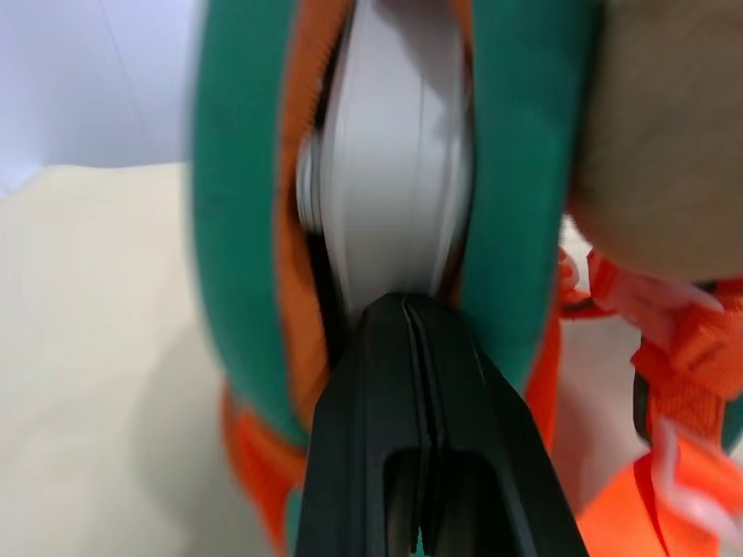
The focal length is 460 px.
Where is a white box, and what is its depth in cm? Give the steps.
Position in the image: (389, 187)
Opposite edges: (302, 159), (471, 159)
Size in the image = 471 - 302 = 169 px
True size ≈ 2.9 cm
Depth = focal length · true size / size in the image = 460 · 2.9 / 169 = 7.9 cm
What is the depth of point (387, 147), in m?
0.075
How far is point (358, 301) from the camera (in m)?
0.087
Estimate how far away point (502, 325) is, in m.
0.082
